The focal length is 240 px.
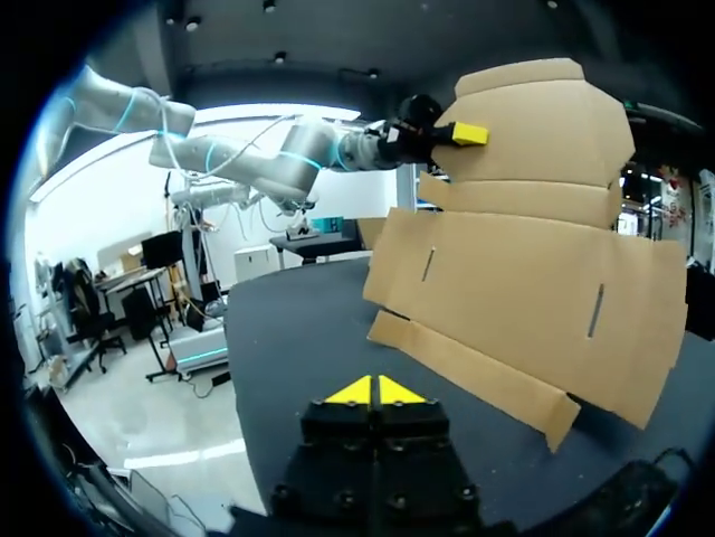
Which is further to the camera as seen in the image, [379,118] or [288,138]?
[379,118]

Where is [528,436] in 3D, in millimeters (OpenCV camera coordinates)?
(121, 117, 125)

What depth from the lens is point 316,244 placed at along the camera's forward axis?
4.346ft

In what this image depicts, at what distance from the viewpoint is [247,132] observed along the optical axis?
2236 mm

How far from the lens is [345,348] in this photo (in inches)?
11.05

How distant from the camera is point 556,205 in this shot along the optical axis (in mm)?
153

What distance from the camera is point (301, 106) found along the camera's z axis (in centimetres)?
223.5

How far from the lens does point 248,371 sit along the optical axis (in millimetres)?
228

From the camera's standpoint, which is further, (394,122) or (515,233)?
(394,122)

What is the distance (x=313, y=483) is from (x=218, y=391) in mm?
1559

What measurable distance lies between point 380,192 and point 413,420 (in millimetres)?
3799

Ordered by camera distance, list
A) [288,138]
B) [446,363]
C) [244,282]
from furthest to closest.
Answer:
[244,282] > [288,138] > [446,363]

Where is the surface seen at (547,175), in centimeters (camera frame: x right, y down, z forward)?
(16.6, -10.7, 15.9)

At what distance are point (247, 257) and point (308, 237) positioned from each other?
4.033 ft

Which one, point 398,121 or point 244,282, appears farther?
point 244,282

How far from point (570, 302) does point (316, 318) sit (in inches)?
13.37

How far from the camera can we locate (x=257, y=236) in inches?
104.60

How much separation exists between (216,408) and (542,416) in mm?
1463

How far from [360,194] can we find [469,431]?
3.580 m

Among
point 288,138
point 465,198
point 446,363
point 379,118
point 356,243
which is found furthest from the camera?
point 379,118

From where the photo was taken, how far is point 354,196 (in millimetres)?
3333

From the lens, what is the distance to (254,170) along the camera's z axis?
0.368 metres

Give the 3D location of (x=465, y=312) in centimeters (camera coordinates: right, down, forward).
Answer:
(9.1, 2.5, 22.1)
